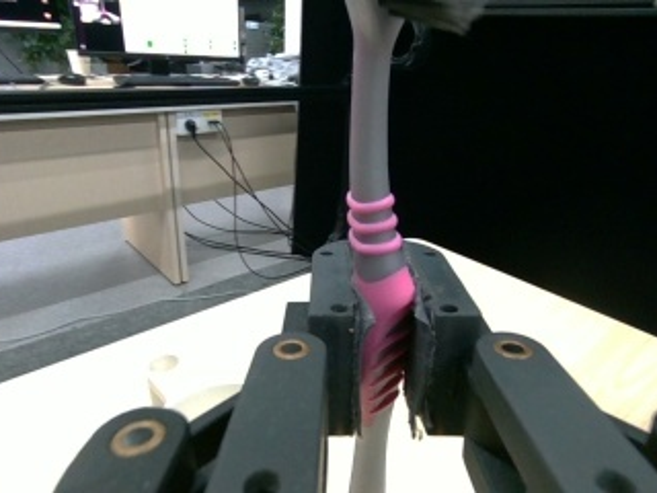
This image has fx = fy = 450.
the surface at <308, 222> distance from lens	1.631 metres
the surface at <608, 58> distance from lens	0.943 metres
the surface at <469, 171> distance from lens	1.251 metres
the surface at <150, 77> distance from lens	1.664 metres
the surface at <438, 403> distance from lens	0.081 metres
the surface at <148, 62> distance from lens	1.714 metres
